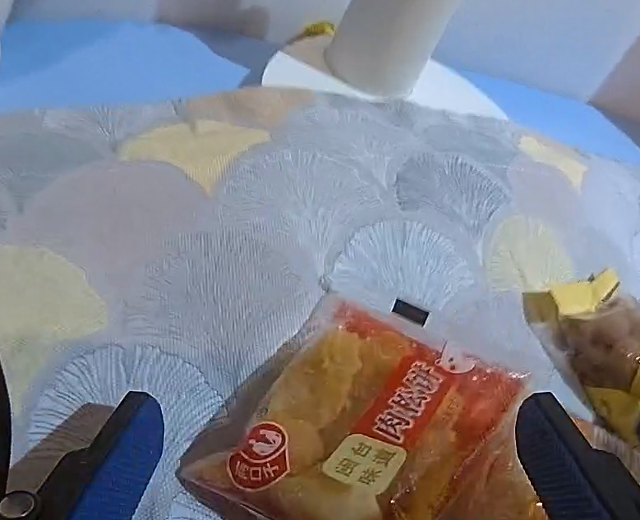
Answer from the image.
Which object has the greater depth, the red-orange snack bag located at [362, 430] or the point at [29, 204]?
the point at [29, 204]
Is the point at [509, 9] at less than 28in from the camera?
yes
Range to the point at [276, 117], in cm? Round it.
20cm
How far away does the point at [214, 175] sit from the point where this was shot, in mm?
173mm
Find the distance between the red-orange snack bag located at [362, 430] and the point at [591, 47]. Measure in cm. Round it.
38cm
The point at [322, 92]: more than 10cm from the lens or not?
yes
